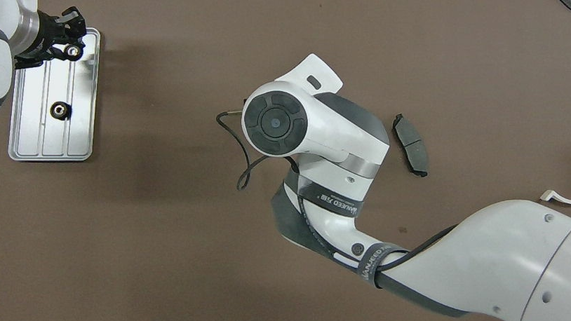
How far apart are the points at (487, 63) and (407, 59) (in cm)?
14.9
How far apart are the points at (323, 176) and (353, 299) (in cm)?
38.0
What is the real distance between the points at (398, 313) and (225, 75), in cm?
52.0
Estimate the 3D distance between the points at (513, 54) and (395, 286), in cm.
56.3
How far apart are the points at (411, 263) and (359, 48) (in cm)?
48.4
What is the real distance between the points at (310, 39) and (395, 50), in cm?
15.9
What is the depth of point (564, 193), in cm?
85.7
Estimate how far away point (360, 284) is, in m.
0.837
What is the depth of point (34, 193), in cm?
84.8
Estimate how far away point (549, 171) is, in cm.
86.0
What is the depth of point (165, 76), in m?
0.885
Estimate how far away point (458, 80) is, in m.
0.889
